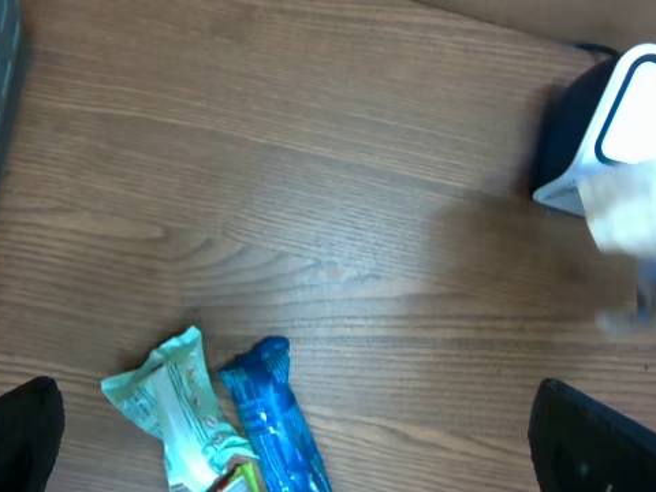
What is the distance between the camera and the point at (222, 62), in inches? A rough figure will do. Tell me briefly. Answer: The camera sees the point at (222, 62) at a depth of 15 inches.
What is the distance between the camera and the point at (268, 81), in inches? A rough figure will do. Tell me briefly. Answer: The camera sees the point at (268, 81) at a depth of 15 inches.
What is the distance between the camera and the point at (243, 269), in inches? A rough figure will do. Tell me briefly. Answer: The camera sees the point at (243, 269) at a depth of 14 inches.
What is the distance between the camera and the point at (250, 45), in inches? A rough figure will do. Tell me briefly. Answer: The camera sees the point at (250, 45) at a depth of 15 inches.
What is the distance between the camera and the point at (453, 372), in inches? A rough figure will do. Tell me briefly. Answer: The camera sees the point at (453, 372) at a depth of 16 inches.
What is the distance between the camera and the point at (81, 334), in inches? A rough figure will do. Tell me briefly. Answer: The camera sees the point at (81, 334) at a depth of 13 inches.
